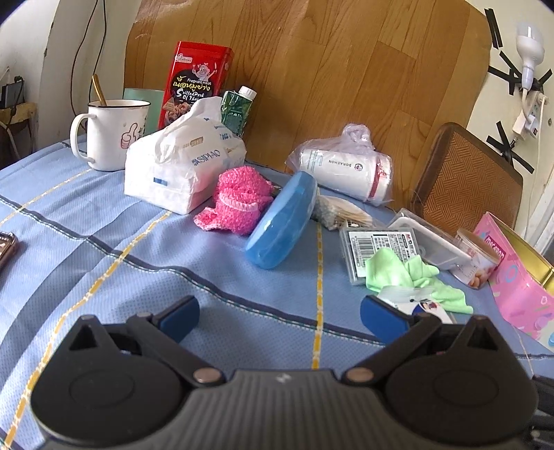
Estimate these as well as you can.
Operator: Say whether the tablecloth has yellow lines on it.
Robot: Yes, it does.
Operator: please estimate depth for the spot near 280,222
Robot: Roughly 18.7 cm.
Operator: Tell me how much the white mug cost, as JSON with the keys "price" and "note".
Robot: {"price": null, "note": "The photo doesn't show what the mug cost, so I can't tell."}
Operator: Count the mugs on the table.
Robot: There is one mug on the table.
Operator: How far off is the mug near 111,135 from whoever took this picture?
Robot: Maybe 23.7 cm.
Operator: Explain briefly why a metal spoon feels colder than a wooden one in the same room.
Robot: Metal conducts heat away from your hand faster than wood does, so it feels colder even at the same temperature.
Operator: Between the white tissue pack near 180,166 and pixel 463,51, which is nearer the lens?
Robot: The white tissue pack near 180,166.
